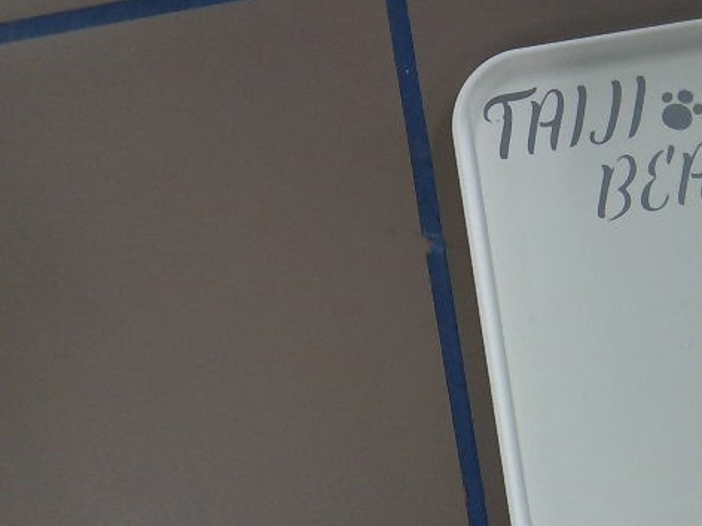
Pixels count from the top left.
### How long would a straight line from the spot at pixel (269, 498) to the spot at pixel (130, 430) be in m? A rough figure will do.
0.08 m

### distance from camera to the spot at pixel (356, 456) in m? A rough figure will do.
0.35 m

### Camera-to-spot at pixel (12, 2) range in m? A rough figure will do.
0.35 m

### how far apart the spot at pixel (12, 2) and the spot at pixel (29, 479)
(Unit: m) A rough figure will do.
0.24 m

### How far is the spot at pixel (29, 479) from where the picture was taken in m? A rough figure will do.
0.36 m

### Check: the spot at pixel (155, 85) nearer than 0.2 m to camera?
No

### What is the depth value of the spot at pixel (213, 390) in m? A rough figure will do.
0.35 m

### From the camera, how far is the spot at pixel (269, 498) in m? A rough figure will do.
0.35 m

